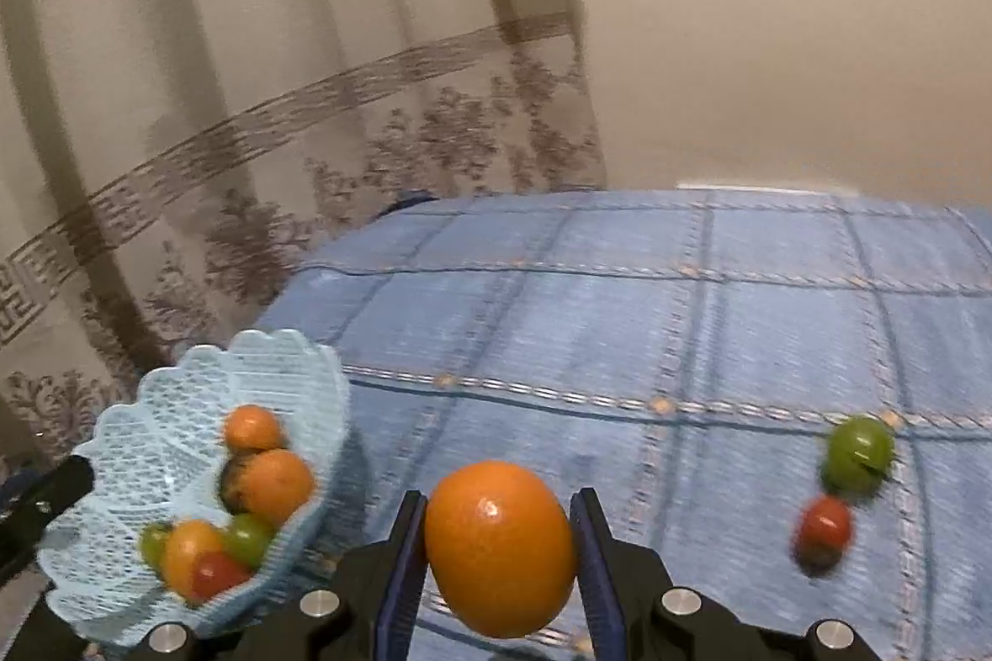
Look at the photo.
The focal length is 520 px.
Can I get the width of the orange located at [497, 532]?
Best guess: 0.029 m.
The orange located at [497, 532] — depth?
Depth: 0.096 m.
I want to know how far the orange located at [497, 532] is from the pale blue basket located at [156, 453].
roughly 0.304 m
